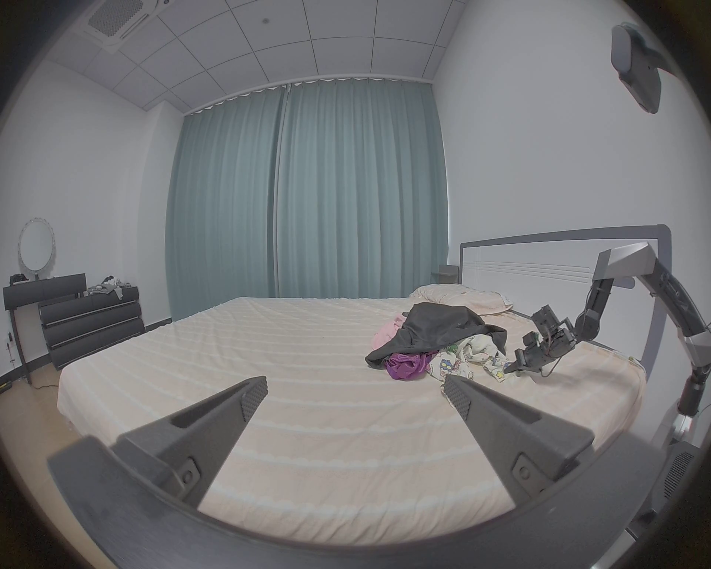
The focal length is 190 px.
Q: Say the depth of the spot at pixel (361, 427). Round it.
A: Approximately 12 inches
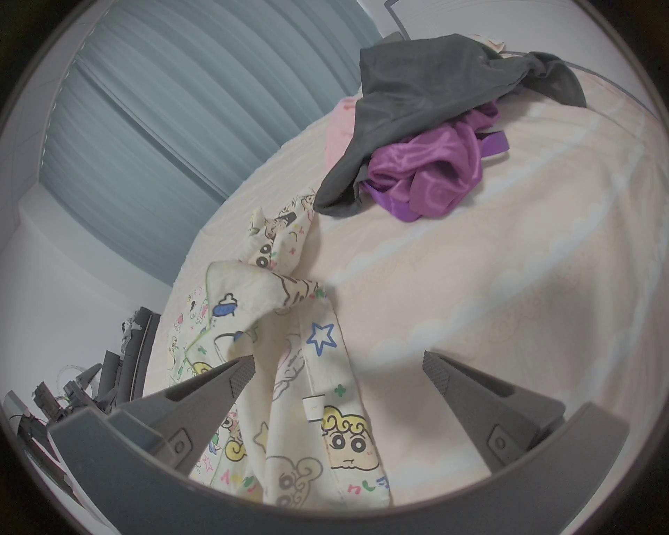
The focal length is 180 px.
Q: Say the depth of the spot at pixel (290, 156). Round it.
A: Approximately 23 inches
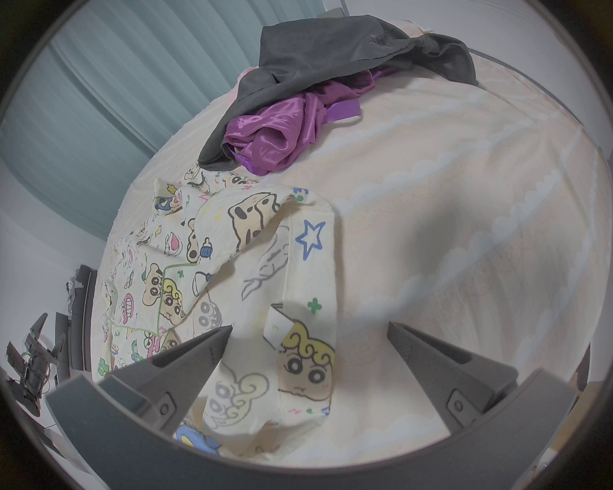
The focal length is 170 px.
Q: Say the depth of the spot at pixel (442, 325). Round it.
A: Approximately 3 inches
